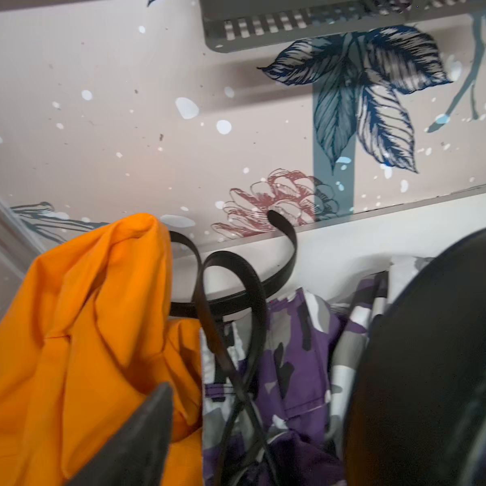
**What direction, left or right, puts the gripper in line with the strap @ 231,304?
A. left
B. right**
A

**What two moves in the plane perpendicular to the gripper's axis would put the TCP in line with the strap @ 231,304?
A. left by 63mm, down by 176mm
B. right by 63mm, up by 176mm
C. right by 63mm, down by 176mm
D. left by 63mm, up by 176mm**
A

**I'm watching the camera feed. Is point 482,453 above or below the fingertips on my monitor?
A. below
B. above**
A

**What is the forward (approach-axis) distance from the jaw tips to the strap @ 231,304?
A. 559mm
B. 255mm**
B

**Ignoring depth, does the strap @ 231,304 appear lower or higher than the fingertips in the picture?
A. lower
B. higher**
B

